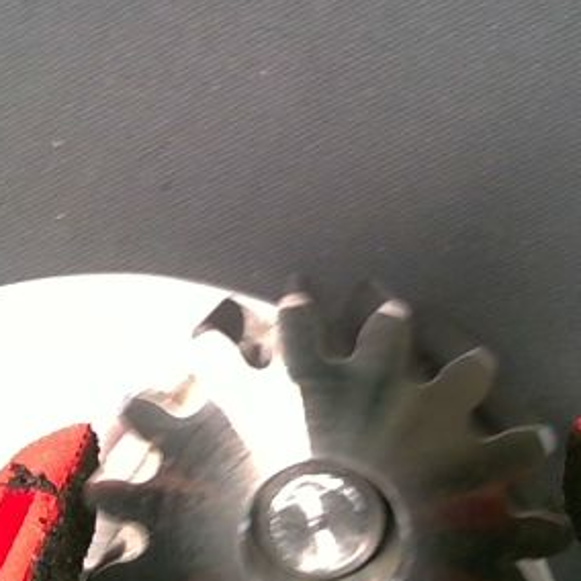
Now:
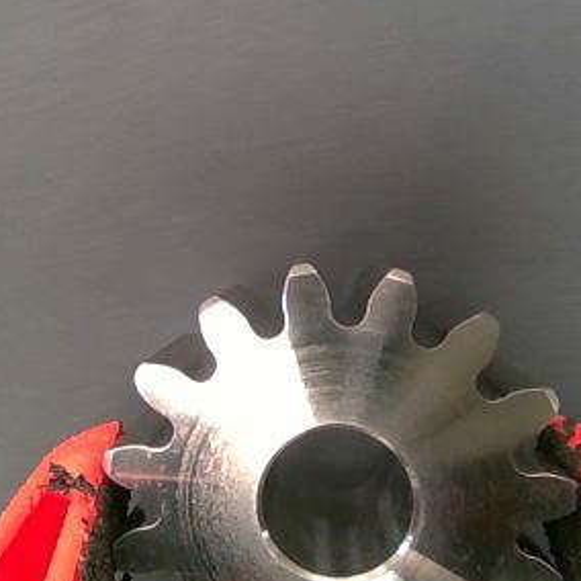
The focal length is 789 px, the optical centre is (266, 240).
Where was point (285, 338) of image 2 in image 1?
moved
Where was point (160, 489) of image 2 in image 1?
moved
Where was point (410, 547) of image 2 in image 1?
moved
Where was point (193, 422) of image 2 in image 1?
moved
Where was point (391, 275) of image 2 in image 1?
moved
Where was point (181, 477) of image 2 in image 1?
moved
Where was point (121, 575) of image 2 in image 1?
on the gripper
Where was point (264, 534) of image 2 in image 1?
moved
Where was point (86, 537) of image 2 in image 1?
on the gripper
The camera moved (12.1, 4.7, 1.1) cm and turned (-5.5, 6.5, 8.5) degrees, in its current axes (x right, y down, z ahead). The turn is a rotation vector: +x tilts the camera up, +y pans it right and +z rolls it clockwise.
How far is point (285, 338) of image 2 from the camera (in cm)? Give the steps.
In image 1: it moved, so can't triangulate
Estimated depth ≈ 8.0 cm
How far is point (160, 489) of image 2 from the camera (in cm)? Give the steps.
In image 1: it moved, so can't triangulate
Estimated depth ≈ 8.0 cm
